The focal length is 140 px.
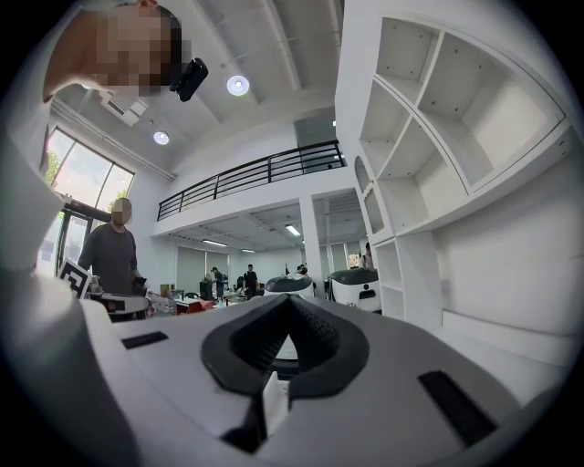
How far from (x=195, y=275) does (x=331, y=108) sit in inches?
290.14

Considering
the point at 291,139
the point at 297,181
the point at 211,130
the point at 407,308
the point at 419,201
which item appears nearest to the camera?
the point at 407,308

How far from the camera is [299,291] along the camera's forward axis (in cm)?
128.3

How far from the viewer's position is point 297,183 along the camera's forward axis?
2332 mm

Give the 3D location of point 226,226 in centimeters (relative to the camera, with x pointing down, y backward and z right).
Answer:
(-12.9, -385.0, -192.6)

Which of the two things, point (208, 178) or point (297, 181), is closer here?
point (297, 181)

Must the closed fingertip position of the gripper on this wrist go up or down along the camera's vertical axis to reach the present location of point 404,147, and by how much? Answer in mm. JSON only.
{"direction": "up", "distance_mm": 392}

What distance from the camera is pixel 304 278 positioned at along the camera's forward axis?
142.1 cm

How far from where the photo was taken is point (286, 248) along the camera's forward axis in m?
5.679

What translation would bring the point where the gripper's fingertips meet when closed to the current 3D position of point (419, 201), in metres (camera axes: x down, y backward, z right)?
(-0.210, -0.460, 0.670)

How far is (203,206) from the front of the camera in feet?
9.516

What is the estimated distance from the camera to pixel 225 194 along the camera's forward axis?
303.6 centimetres

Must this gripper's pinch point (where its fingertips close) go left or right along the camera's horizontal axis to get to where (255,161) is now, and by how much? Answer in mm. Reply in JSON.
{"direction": "left", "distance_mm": 851}

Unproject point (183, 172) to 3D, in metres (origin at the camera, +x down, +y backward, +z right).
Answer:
(-1.985, -3.809, -3.691)

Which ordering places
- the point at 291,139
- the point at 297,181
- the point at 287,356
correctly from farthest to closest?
the point at 291,139 > the point at 297,181 > the point at 287,356

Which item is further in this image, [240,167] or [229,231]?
[229,231]

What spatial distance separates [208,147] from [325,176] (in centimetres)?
391.4

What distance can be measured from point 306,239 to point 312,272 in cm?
50.2

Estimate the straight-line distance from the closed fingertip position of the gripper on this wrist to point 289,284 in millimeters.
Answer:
1308

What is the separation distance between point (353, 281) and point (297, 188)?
171.8 cm

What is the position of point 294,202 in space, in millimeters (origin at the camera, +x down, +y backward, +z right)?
(-504, -2449, 36)

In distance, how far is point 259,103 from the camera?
327.4cm

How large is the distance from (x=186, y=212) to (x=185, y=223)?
274 mm

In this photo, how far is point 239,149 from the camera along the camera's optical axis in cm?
326.9

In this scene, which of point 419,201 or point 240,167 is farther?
point 240,167

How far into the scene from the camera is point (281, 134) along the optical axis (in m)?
3.062

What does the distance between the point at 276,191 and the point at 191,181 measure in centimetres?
315.9
